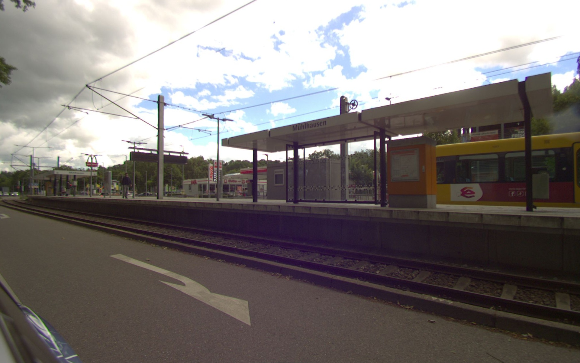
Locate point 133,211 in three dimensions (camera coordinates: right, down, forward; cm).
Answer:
(-921, 184, 1825)

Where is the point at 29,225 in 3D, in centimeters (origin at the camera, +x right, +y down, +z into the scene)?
(-1142, 195, 1344)

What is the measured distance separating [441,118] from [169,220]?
12.8m

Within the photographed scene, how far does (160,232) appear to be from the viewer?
12.1 metres

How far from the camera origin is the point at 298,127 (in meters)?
9.88

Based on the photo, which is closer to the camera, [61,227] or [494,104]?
[494,104]

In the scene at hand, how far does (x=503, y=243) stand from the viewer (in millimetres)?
6207

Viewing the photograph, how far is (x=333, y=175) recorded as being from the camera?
60.7 feet

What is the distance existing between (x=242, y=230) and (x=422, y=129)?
7152 mm

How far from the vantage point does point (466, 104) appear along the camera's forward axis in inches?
270

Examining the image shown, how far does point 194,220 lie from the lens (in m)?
13.7

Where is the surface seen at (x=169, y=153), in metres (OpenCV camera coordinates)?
(-7.77, -1.77, 20.14)

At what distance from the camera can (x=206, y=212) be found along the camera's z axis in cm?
1319

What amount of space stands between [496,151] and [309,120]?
7.91m

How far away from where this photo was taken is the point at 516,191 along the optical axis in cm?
1134

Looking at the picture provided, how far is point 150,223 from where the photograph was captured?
1574 centimetres

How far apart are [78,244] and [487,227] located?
1005 centimetres

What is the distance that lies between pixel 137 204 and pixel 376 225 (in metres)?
13.3

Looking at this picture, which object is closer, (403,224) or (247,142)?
(403,224)

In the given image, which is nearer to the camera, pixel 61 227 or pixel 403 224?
pixel 403 224

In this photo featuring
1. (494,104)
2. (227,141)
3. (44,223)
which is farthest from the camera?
(44,223)

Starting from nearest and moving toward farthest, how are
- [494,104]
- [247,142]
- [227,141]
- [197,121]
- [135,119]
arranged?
1. [494,104]
2. [247,142]
3. [227,141]
4. [135,119]
5. [197,121]

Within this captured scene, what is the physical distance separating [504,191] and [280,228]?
8.79m
